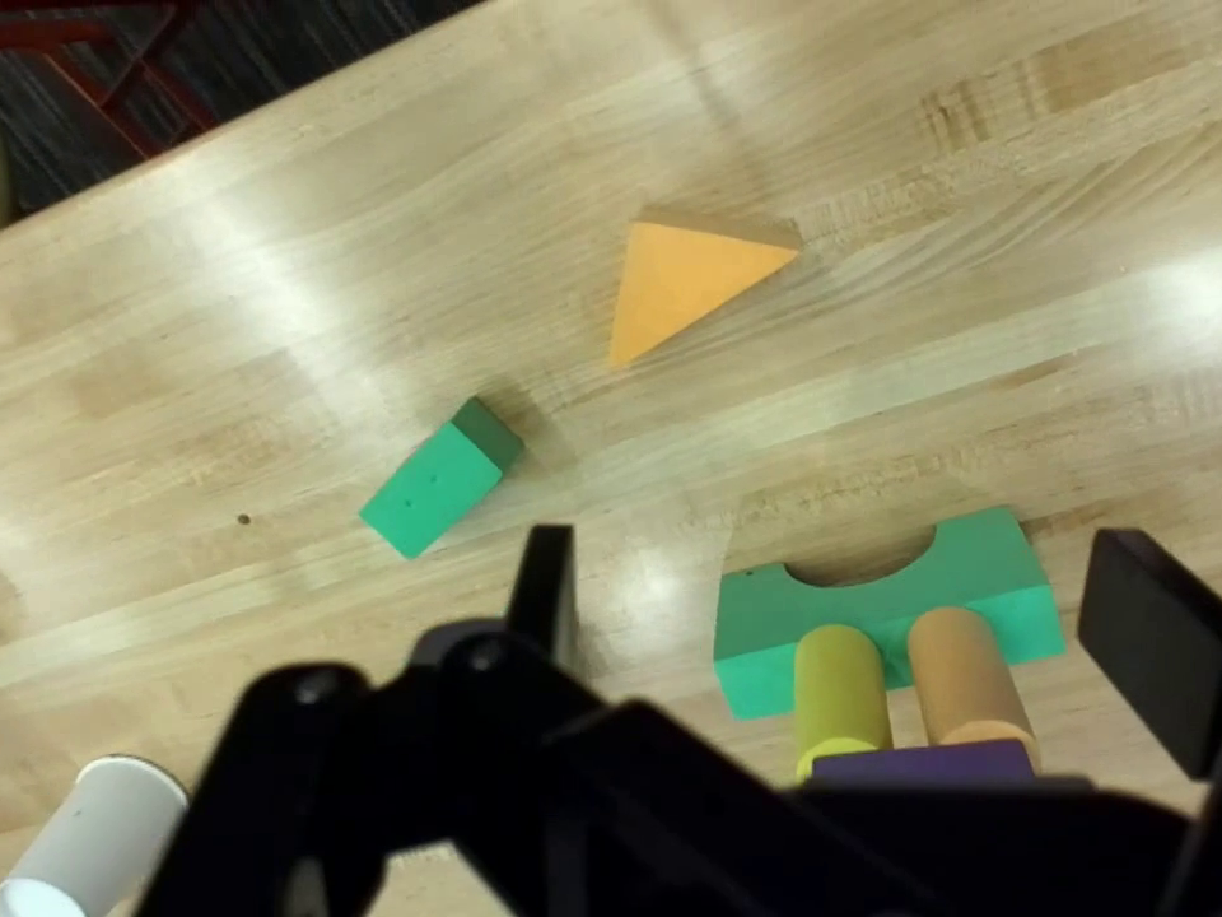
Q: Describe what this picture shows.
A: A black gripper hovers over a light wooden table scattered with colored blocks, including green, orange, yellow and purple ones, with a white cylinder in the corner.
Q: What does the small green arch at (434, 489) measure across? A rough figure will do.
A: Somewhere near 4 centimeters.
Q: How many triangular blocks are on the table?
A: There is one triangular block.
Q: Kindly provide the distance between the orange wedge at (680, 283) and the small green arch at (434, 489). A rough figure will do.
A: That's roughly 16 centimeters.
Q: How long is the small green arch at (434, 489) please? A rough figure will do.
A: It's about 8 centimeters long.
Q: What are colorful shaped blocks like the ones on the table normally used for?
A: Building and stacking in play
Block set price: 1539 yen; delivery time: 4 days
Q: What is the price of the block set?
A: 1539 yen
